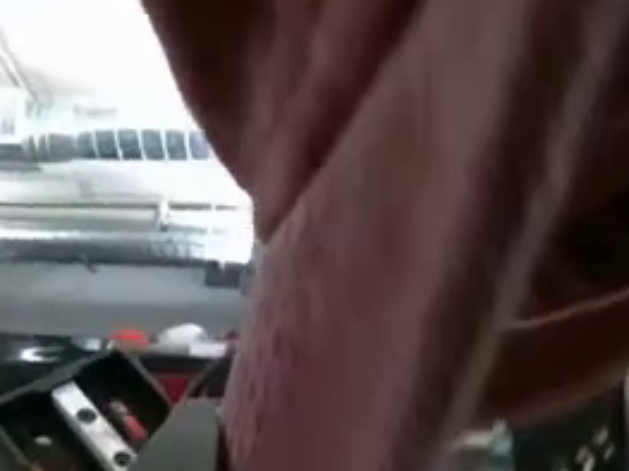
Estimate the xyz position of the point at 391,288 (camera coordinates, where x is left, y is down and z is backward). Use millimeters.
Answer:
(-6, 4, -64)

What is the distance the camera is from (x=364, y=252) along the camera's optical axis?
0.219ft

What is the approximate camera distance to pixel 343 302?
2.69 inches

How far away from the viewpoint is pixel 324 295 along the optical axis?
0.231 ft

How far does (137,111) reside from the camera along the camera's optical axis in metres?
3.993

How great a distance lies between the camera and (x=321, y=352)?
70 millimetres

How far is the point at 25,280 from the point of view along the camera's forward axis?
448.9 centimetres

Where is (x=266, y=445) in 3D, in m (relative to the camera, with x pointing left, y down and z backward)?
(0.005, 0.021, -0.075)

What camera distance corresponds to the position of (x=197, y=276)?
16.025 feet

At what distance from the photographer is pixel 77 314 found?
457.1 cm

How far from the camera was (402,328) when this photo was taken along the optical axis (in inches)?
2.49
